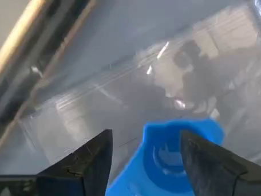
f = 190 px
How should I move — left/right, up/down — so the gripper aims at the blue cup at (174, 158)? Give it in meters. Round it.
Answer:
right: 0.02, down: 0.02
